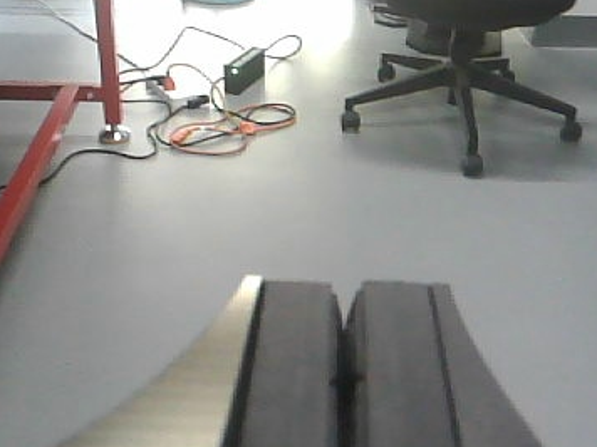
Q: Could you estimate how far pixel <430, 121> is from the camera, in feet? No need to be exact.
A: 7
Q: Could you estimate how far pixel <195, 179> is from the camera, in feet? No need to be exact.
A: 6
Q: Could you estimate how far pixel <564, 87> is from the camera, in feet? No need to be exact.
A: 8
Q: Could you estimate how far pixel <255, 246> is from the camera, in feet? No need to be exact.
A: 6
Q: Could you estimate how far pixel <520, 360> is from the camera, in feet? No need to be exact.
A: 5
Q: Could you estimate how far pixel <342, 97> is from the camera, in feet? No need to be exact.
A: 8
